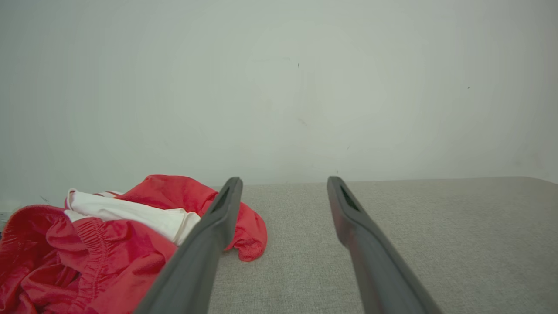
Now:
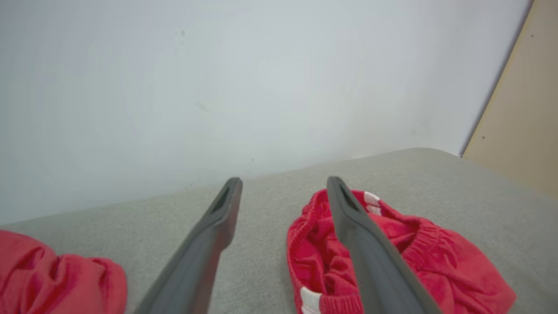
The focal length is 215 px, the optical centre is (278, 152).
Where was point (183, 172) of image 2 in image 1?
[278, 172]
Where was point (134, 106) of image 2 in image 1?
[253, 115]
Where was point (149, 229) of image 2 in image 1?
[272, 198]
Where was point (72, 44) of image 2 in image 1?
[222, 70]
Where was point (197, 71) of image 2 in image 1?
[302, 91]
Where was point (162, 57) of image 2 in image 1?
[278, 80]
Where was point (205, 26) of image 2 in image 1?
[313, 56]
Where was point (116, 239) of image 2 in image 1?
[252, 200]
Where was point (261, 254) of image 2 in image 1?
hidden
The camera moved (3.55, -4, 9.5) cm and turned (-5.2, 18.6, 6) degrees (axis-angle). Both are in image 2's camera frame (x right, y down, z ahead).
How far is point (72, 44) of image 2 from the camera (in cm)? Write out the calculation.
Match in image 1: (222, 70)
Lens distortion: too large to triangulate
Depth by eye ≈ 37.4 cm
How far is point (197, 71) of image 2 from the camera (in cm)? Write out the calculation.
Match in image 1: (302, 91)
Lens distortion: small
With the camera's turn undone = (302, 91) rotated by (5.2, -18.6, -6) degrees = (223, 69)
Parallax in x = 223 - 197 = 26 px
Pixels from centre = 223 - 278 = -55 px
Depth = (focal length × move right - pixels from centre × move ahead) / parallax = (215 × 3.55 - (-55) × 9.5) / 26 = (763.25 - (-522.5)) / 26 = 1285.75 / 26 = 49.5 cm
